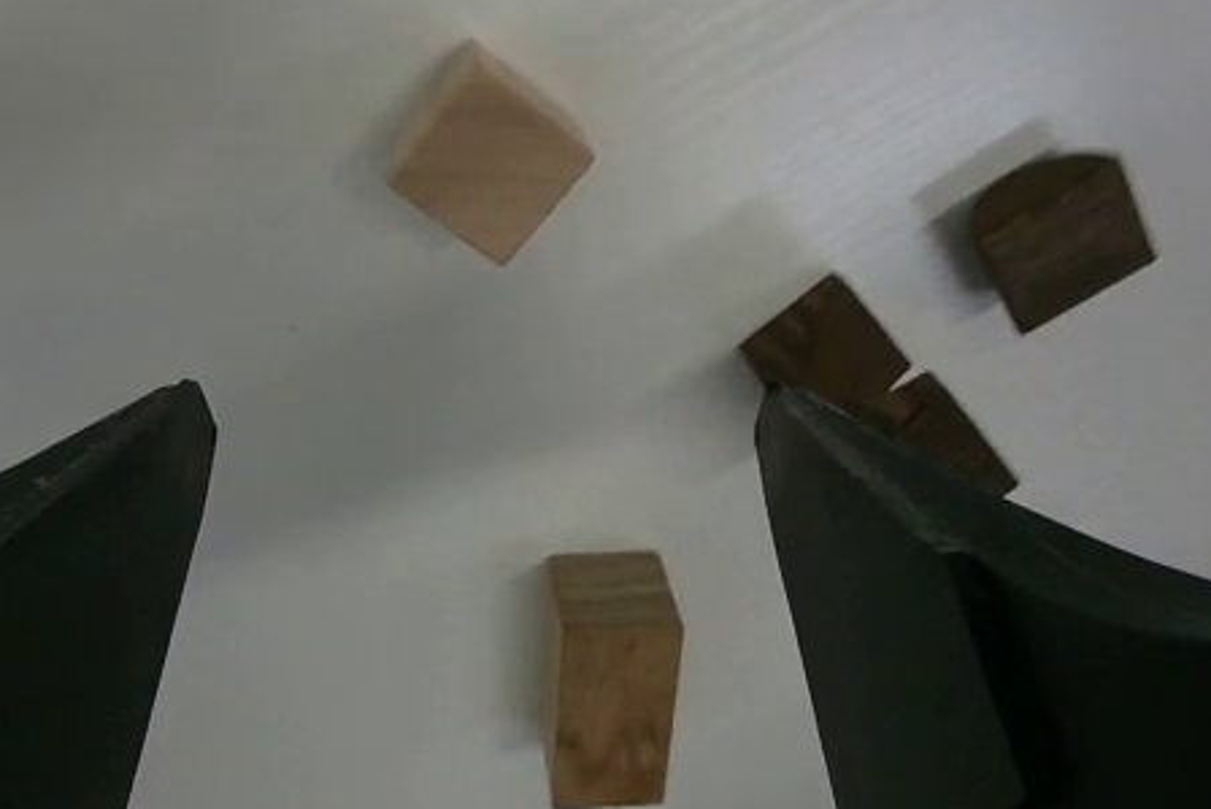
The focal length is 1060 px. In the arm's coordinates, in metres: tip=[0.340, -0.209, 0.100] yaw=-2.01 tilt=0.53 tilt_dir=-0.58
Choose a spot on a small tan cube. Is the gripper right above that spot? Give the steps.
Small tan cube: pixel (490, 152)
Where the gripper would land: (462, 255)
Gap right in the image ≈ 0.006 m
Gap up in the image ≈ 0.020 m
Image right, in the arm's axes = (cos(yaw), sin(yaw)) = (cos(-2.01), sin(-2.01)) = (-0.425, -0.905)
Image up, in the arm's axes = (-sin(yaw), cos(yaw)) = (0.905, -0.425)
Move = gap right × image right + gap up × image up = 0.006 × (-0.425, -0.905) + 0.020 × (0.905, -0.425) = (0.016, -0.014) m
Goal = tip + move = (0.340, -0.209) + (0.016, -0.014) = (0.356, -0.223) m
Distance to move = √(0.016² + (-0.014)²) = 0.021 m
Lined up (within 0.02 m)? 0.021 ≥ 0.02, so no
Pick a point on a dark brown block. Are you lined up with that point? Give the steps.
Dark brown block: pixel (1060, 234)
Where the gripper would land: (462, 255)
Gap right in the image ≈ 0.135 m
Gap up in the image ≈ -0.004 m
Image right, in the arm's axes = (cos(yaw), sin(yaw)) = (cos(-2.01), sin(-2.01)) = (-0.425, -0.905)
Image up, in the arm's axes = (-sin(yaw), cos(yaw)) = (0.905, -0.425)
Move = gap right × image right + gap up × image up = 0.135 × (-0.425, -0.905) + (-0.004) × (0.905, -0.425) = (-0.061, -0.120) m
Goal = tip + move = (0.340, -0.209) + (-0.061, -0.120) = (0.279, -0.329) m
Distance to move = √((-0.061)² + (-0.120)²) = 0.135 m
Lined up (within 0.02 m)? 0.135 ≥ 0.02, so no
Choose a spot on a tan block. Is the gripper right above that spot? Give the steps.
Tan block: pixel (614, 612)
Where the gripper would land: (462, 255)
Gap right in the image ≈ 0.036 m
Gap up in the image ≈ -0.097 m
Image right, in the arm's axes = (cos(yaw), sin(yaw)) = (cos(-2.01), sin(-2.01)) = (-0.425, -0.905)
Image up, in the arm's axes = (-sin(yaw), cos(yaw)) = (0.905, -0.425)
Move = gap right × image right + gap up × image up = 0.036 × (-0.425, -0.905) + (-0.097) × (0.905, -0.425) = (-0.103, 0.009) m
Goal = tip + move = (0.340, -0.209) + (-0.103, 0.009) = (0.237, -0.200) m
Distance to move = √((-0.103)² + 0.009²) = 0.103 m
Lined up (within 0.02 m)? 0.103 ≥ 0.02, so no
